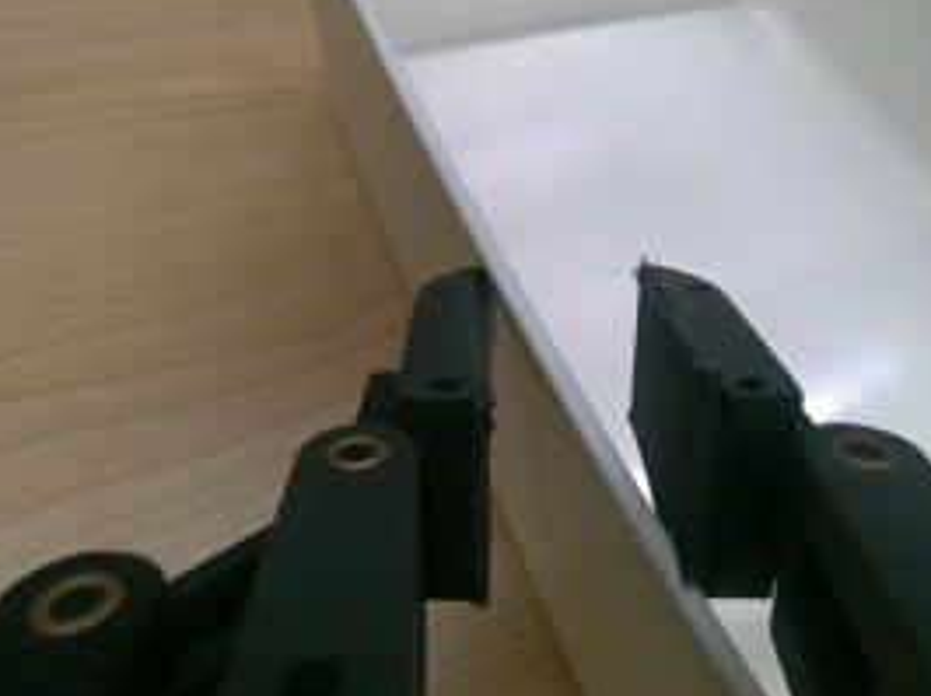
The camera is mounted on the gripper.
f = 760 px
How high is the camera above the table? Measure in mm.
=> approximately 174 mm
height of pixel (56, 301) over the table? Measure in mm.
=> approximately 0 mm
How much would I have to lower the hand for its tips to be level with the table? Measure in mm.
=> approximately 79 mm
